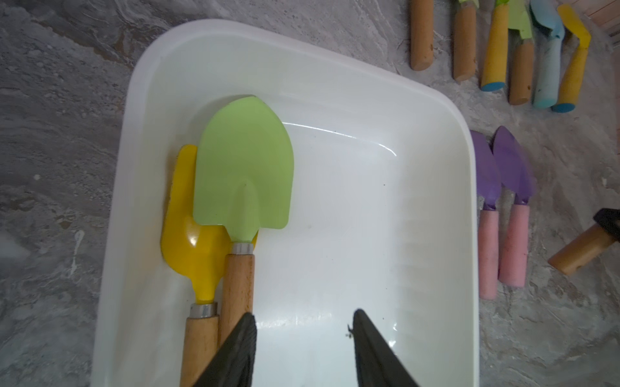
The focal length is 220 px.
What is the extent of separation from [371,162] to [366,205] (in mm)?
43

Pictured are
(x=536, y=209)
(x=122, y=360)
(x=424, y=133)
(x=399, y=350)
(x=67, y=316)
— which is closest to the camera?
(x=122, y=360)

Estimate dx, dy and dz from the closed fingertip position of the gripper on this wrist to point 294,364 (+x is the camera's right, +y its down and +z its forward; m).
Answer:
(-0.009, 0.085, 0.093)

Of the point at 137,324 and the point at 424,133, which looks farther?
the point at 424,133

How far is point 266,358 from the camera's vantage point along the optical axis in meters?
0.180

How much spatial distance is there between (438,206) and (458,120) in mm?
72

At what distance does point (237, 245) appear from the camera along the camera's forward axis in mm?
157

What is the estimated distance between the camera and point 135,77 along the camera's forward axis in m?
0.100

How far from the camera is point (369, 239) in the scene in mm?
222

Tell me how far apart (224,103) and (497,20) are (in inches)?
14.27

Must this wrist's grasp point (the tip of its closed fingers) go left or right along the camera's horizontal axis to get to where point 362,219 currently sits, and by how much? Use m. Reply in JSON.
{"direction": "right", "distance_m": 0.058}

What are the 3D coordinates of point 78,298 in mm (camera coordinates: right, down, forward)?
(-151, 63, 145)

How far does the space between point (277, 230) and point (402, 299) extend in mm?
151

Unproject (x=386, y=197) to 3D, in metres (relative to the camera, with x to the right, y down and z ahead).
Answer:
(0.088, 0.000, 0.231)

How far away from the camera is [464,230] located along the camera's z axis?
18.3 centimetres

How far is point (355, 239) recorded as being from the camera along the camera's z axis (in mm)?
215

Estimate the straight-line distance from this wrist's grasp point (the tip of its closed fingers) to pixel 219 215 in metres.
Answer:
0.086

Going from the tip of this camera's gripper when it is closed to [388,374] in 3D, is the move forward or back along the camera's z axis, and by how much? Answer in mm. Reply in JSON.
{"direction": "back", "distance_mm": 34}

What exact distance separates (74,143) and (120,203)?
99 millimetres

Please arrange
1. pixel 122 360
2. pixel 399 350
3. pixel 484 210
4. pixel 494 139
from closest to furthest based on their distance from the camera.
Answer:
pixel 122 360 → pixel 399 350 → pixel 484 210 → pixel 494 139

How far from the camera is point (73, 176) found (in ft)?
0.483

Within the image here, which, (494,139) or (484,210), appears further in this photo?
(494,139)

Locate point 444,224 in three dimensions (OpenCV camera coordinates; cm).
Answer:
(12.7, 2.3, 19.6)

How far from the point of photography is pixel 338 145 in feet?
0.699

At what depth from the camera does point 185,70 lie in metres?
0.119

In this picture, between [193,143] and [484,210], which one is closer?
[193,143]

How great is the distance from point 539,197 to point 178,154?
498 millimetres
